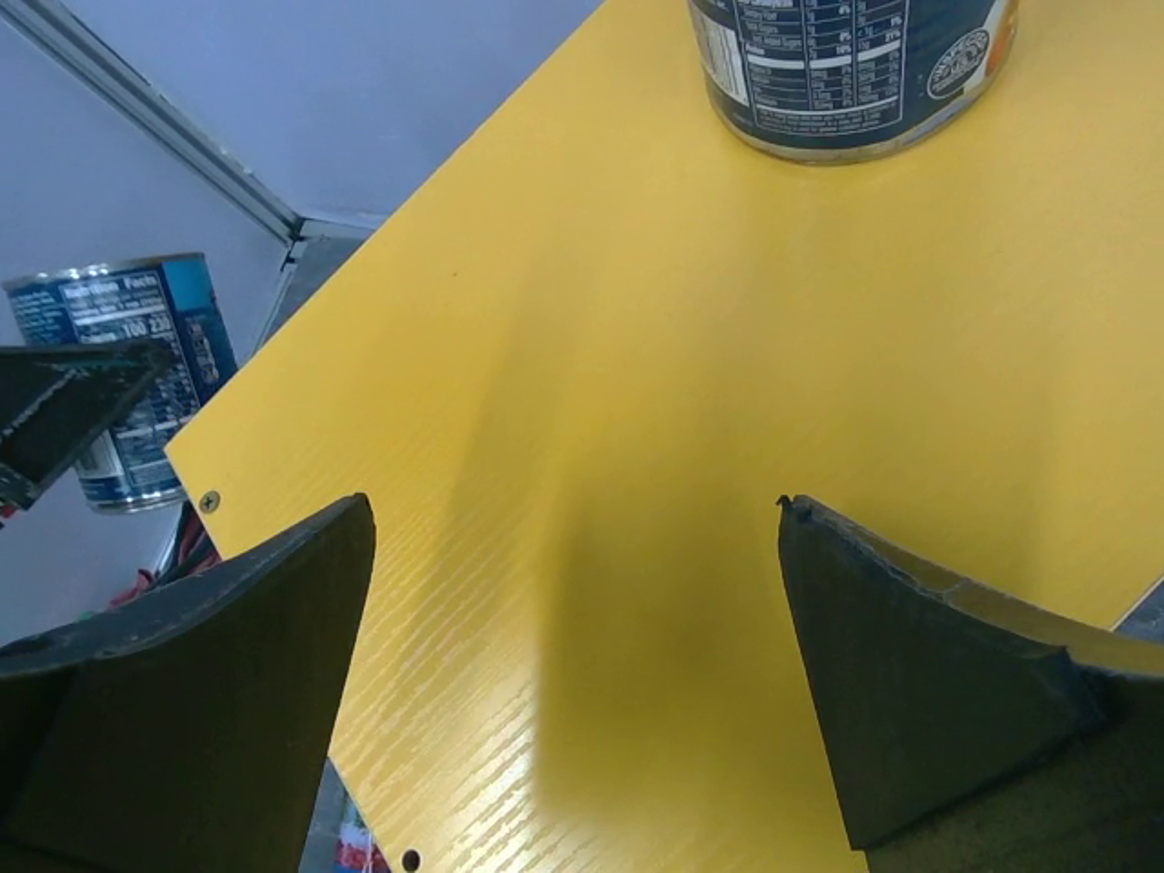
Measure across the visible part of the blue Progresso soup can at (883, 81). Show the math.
Physical size ~ 7.3 cm
Edges: (708, 81), (992, 81)
Size in pixels = 992 - 708 = 284 px
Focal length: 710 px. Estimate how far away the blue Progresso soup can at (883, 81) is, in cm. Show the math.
Depth = focal length * physical size / size in pixels = 710 * 7.3 / 284 = 18.2 cm
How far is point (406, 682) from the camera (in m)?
0.190
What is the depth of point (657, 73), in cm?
23.2
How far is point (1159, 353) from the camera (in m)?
0.154
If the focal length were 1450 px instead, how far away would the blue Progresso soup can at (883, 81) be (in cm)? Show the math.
Depth = focal length * physical size / size in pixels = 1450 * 7.3 / 284 = 37.3 cm
